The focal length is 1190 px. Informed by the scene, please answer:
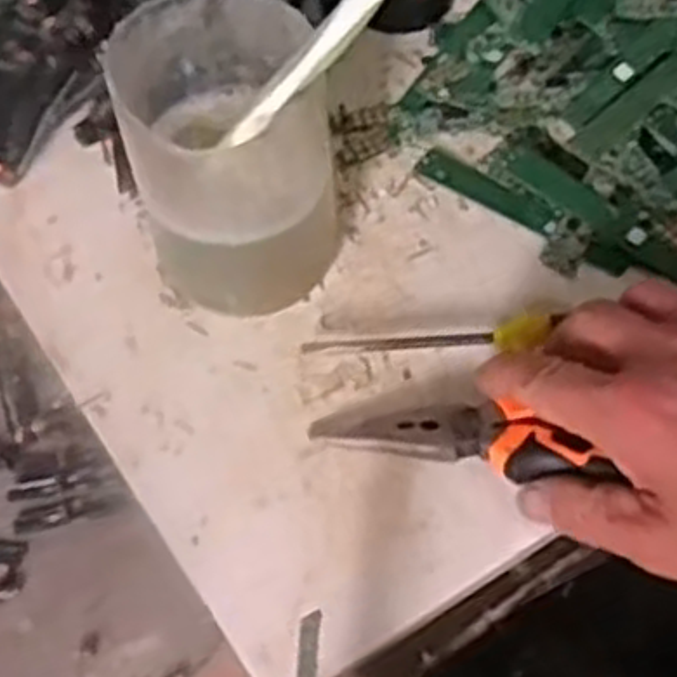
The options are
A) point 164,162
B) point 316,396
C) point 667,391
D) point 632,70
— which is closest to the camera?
point 667,391

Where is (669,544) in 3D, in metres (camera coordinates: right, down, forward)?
(0.102, 0.064, 0.367)

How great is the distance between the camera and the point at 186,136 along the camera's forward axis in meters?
0.454

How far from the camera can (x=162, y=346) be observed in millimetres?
461

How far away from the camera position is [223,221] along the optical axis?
1.377ft

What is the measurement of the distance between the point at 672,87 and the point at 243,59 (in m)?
0.181

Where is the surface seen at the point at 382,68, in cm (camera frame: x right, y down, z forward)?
(2.0, -12.0, 53.8)

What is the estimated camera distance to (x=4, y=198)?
49.9 centimetres

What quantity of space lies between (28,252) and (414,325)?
0.524 ft

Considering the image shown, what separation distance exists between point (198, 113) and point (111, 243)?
7.0cm

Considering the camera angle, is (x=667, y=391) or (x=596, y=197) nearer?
(x=667, y=391)

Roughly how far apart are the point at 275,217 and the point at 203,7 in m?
0.078

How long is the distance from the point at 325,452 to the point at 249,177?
0.335 feet

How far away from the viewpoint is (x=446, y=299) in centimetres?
47.1

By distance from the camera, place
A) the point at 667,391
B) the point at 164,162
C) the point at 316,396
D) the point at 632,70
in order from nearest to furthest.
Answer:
the point at 667,391 < the point at 164,162 < the point at 316,396 < the point at 632,70

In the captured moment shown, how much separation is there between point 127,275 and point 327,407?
0.101 m

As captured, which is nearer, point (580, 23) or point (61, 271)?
point (61, 271)

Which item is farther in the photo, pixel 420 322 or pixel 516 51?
pixel 516 51

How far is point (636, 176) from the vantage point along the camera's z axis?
48.9 centimetres

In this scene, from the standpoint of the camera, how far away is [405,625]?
15.84 inches

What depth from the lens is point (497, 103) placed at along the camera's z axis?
517 millimetres

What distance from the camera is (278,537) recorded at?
422 mm

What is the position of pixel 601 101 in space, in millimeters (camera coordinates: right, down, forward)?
(109, -98, 501)
